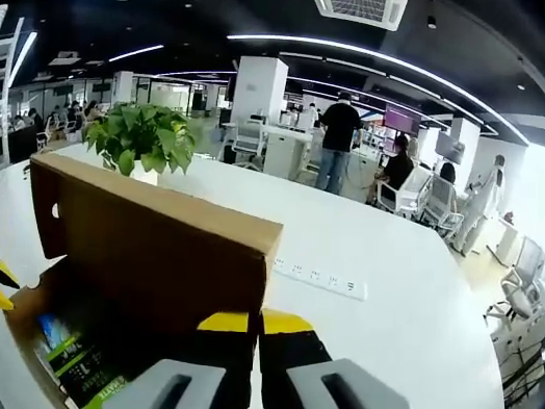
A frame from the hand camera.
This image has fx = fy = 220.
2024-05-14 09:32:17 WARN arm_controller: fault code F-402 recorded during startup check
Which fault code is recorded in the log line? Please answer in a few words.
Fault code F-402
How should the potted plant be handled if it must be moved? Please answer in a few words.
Hold the pot and keep it upright.
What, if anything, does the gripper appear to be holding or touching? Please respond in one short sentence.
The gripper appears to be grasping the edge of the cardboard box.
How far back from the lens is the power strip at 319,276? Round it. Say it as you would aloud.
forty-five centimetres
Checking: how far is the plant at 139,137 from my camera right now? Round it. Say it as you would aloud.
fifty centimetres
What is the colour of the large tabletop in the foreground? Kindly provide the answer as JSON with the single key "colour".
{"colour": "white"}
